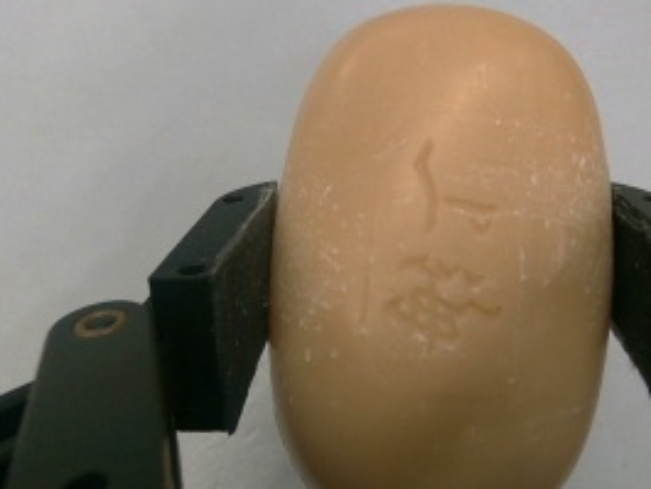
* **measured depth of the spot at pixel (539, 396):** 7.5 cm
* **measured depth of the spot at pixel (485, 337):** 7.3 cm
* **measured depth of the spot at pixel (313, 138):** 8.7 cm
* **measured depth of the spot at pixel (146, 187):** 17.6 cm
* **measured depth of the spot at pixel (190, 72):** 18.4 cm
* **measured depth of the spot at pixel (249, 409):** 15.8 cm
